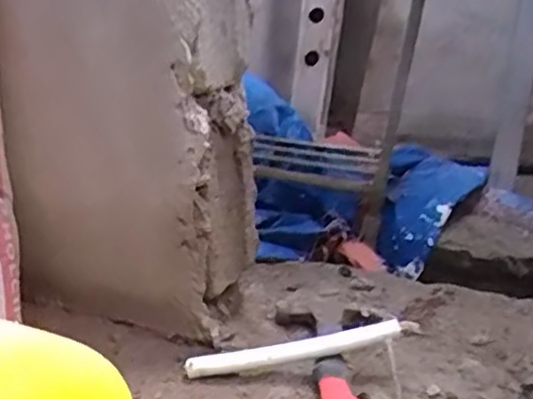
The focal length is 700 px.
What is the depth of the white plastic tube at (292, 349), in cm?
74.8
